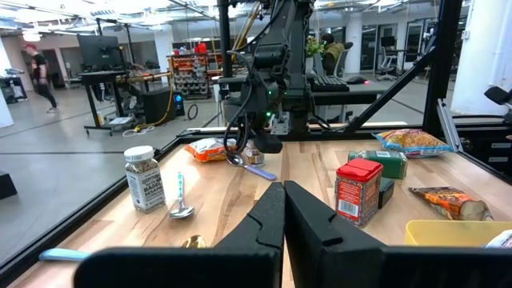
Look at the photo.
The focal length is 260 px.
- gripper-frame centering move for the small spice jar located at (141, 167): 204 mm left, then 122 mm down
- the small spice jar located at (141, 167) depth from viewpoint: 425 mm
